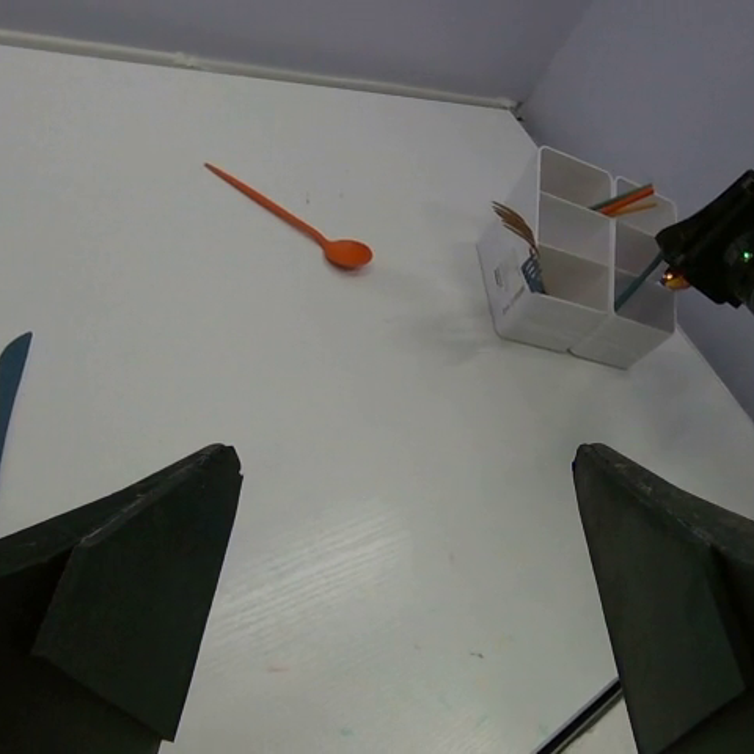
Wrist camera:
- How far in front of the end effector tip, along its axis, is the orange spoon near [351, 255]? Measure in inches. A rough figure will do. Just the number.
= 15
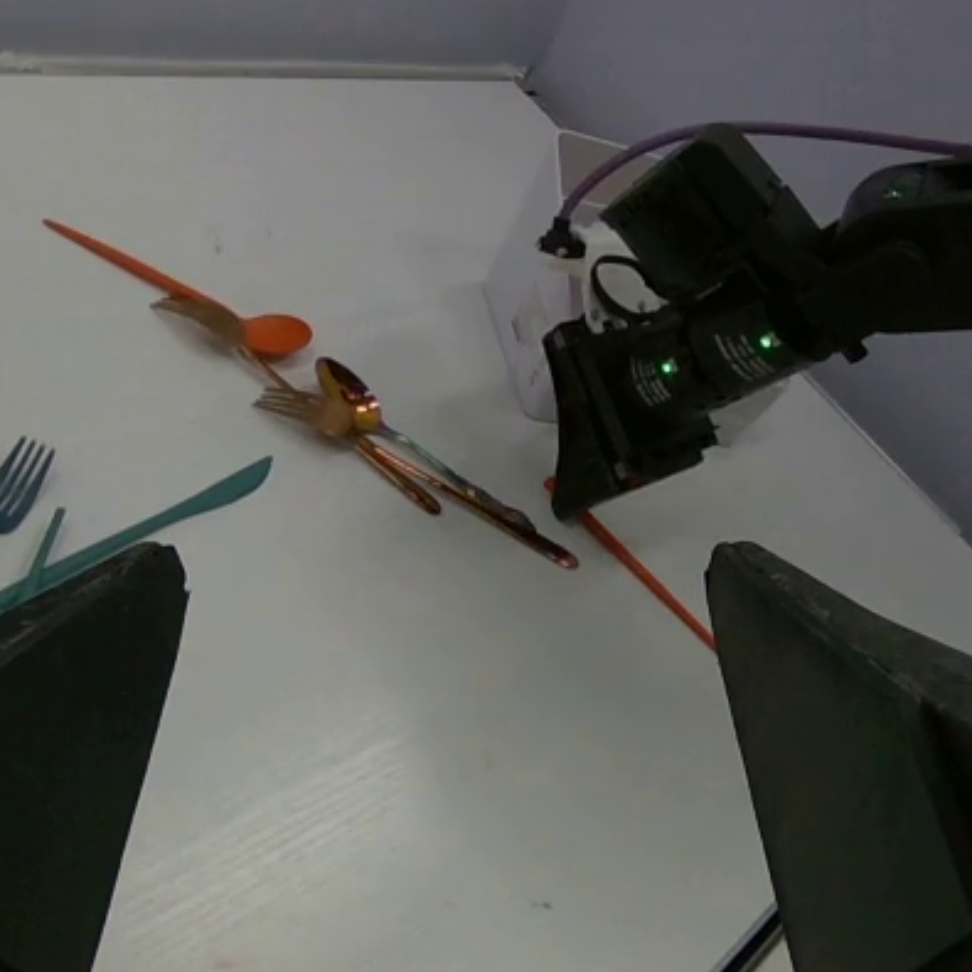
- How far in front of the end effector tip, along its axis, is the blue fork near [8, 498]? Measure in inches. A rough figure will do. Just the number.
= 7
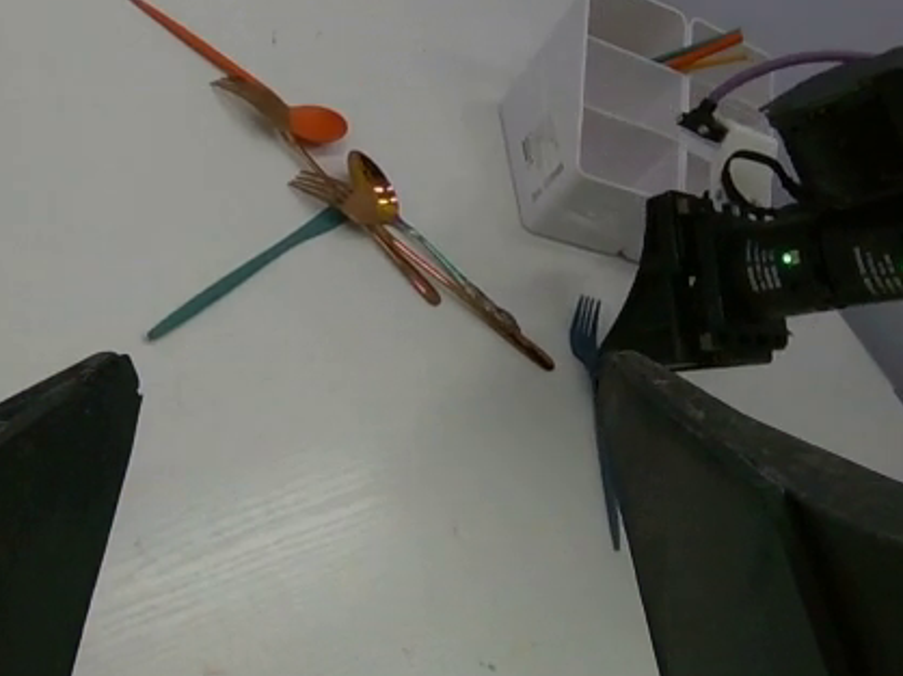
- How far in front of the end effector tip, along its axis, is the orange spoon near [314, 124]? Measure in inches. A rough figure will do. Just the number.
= 14
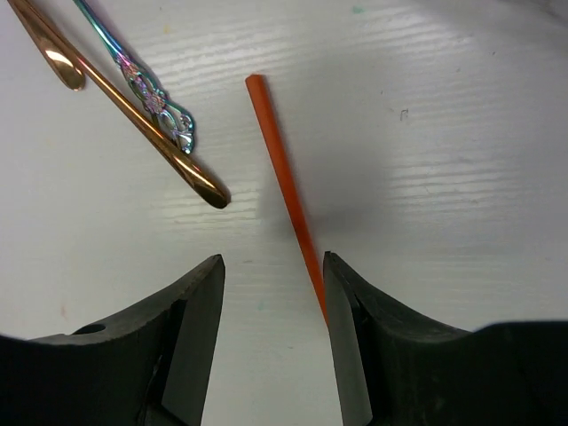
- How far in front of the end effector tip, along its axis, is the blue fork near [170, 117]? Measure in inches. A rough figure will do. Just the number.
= 2
